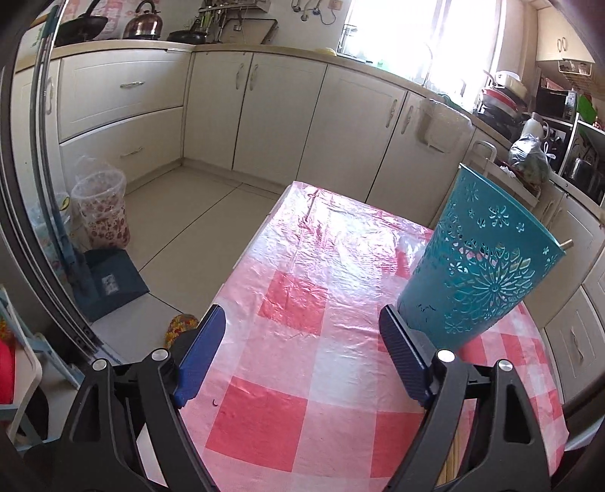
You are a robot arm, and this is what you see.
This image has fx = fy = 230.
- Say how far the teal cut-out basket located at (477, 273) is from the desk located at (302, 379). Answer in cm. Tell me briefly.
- About 15.3 centimeters apart.
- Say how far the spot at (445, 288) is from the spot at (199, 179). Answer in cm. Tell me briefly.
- About 131.6 centimeters apart.
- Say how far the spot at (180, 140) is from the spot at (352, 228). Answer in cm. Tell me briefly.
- About 130.4 centimeters apart.
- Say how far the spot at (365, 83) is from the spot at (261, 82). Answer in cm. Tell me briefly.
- About 48.6 centimeters apart.
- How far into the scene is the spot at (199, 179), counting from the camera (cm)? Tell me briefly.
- The depth is 120.1 centimeters.
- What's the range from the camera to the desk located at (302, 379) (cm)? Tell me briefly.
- I'd say 15.1 centimeters.
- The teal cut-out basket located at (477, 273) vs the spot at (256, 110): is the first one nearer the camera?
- Yes
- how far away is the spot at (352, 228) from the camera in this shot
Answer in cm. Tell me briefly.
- 33.0 centimeters.
